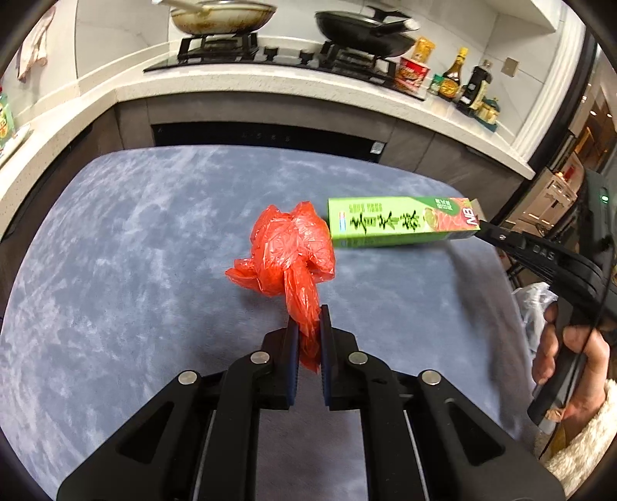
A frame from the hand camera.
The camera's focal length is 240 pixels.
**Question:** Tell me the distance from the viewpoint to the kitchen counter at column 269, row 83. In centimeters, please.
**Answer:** approx. 38.3 centimeters

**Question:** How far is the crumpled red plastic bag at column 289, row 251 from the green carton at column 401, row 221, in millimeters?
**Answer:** approx. 122 millimeters

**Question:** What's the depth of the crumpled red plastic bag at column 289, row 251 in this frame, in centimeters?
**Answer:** approx. 12.4 centimeters

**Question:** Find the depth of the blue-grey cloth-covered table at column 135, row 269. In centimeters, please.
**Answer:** approx. 17.2 centimeters

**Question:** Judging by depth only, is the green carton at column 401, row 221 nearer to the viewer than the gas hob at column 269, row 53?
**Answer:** yep

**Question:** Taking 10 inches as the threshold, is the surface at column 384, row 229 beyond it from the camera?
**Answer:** nope

